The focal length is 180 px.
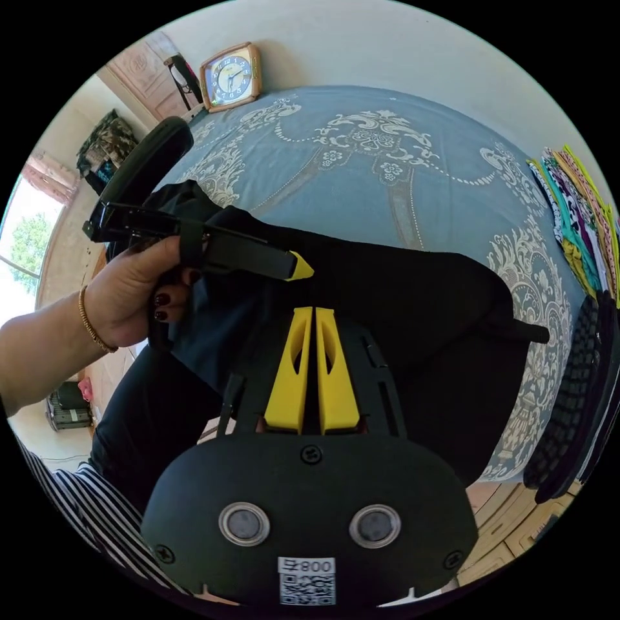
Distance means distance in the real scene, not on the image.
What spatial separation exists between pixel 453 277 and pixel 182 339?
34.7 centimetres

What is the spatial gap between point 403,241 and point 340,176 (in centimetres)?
14.4

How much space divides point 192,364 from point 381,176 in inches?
14.77

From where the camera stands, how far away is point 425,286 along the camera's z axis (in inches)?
6.60

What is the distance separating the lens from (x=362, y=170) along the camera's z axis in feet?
0.731

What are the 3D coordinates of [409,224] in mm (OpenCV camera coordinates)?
(126, -114, 193)

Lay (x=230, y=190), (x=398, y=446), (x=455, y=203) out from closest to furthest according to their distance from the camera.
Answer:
(x=398, y=446) < (x=455, y=203) < (x=230, y=190)

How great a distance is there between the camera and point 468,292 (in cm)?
15.5

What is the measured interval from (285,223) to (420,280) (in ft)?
0.615

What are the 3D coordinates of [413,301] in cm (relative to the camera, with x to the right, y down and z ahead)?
(10.6, -1.4, 16.8)

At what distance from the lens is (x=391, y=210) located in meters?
0.201

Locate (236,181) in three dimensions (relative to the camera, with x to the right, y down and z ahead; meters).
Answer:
(-0.141, -0.255, 0.277)

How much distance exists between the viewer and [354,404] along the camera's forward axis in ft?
0.213

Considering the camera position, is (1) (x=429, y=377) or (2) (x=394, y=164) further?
(2) (x=394, y=164)

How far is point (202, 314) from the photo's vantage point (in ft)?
0.688

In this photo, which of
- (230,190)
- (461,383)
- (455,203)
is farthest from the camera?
(230,190)

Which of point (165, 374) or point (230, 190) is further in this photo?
point (230, 190)

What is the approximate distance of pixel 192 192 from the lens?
28.0 centimetres

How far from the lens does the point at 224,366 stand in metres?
0.192

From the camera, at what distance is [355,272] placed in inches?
7.23

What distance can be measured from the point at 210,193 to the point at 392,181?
1.105 feet

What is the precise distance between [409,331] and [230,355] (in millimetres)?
193

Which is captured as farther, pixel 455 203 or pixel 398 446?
pixel 455 203
